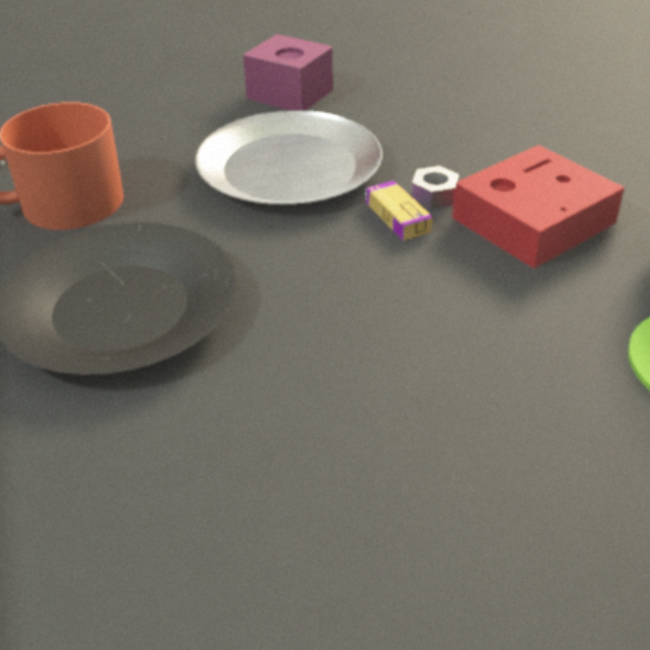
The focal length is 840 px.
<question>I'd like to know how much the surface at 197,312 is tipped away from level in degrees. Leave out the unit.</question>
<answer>24</answer>
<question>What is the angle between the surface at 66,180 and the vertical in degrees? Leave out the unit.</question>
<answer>1</answer>
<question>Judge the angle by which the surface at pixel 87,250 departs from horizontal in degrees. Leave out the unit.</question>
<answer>22</answer>
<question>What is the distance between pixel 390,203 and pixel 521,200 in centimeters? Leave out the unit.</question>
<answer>9</answer>
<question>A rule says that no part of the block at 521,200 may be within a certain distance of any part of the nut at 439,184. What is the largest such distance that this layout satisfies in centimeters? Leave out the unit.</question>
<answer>1</answer>
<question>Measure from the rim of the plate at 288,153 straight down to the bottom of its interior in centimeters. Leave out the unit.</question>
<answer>1</answer>
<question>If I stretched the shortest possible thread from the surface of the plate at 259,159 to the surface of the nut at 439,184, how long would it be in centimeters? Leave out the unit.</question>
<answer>3</answer>
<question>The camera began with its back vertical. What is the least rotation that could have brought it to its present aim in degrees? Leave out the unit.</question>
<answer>41</answer>
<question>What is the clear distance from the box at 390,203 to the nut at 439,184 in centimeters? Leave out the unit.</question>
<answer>1</answer>
